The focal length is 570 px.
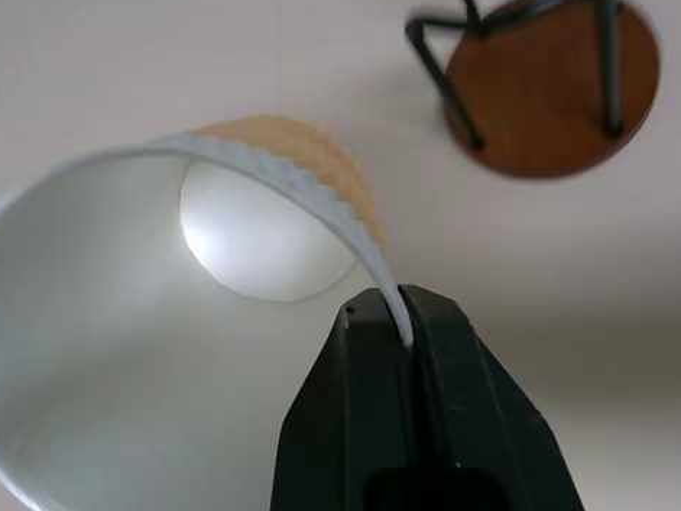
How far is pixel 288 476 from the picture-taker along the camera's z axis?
0.060m

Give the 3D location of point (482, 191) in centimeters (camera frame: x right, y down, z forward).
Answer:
(7.6, -3.4, 30.8)

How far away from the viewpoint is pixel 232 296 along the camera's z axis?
168 millimetres

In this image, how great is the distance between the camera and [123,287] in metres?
0.135

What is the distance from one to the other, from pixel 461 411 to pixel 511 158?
0.258m

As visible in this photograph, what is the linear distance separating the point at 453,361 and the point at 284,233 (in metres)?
0.099

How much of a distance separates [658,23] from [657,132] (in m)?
0.056

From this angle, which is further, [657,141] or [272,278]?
[657,141]

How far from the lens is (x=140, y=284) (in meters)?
0.143

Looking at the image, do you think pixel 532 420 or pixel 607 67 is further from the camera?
pixel 607 67

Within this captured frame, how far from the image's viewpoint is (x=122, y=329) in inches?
5.12

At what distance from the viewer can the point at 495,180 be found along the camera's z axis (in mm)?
307

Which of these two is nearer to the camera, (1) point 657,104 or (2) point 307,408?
(2) point 307,408

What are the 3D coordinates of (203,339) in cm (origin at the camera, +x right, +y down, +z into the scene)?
(-3.7, 2.3, 15.2)

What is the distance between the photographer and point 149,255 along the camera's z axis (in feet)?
0.486

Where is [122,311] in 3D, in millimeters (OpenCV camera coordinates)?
(-51, 13, 132)

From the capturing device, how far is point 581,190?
11.30 inches

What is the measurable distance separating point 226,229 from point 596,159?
0.203 m

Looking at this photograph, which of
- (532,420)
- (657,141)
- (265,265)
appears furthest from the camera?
(657,141)

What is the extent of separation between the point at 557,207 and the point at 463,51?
103 mm

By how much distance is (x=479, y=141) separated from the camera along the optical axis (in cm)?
30.6

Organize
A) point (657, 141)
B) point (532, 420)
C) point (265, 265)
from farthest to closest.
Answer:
point (657, 141) > point (265, 265) > point (532, 420)
